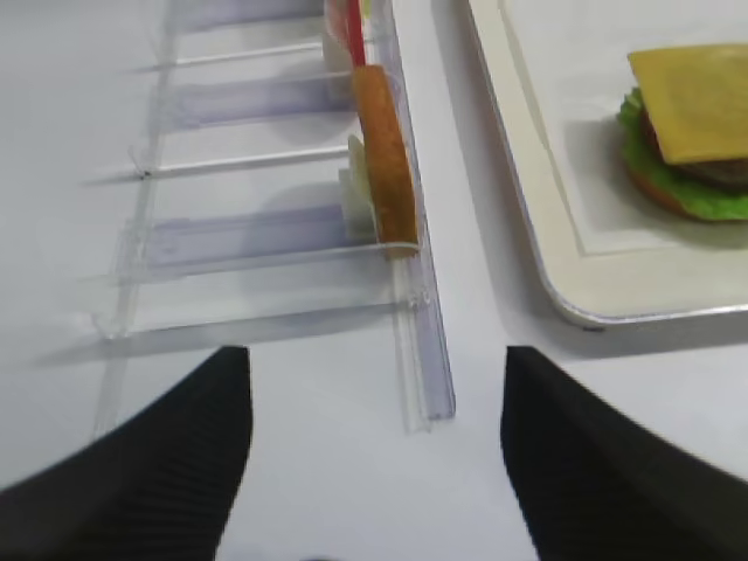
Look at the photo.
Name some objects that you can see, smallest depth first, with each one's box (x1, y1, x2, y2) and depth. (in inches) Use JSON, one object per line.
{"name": "brown bread slice", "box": [353, 65, 418, 258], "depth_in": 10.1}
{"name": "brown burger patty", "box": [642, 111, 748, 194], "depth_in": 12.0}
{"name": "white tray", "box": [470, 0, 748, 326], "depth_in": 12.1}
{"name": "green lettuce", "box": [617, 89, 748, 221], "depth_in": 12.3}
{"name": "yellow cheese slice", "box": [629, 44, 748, 165], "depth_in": 12.4}

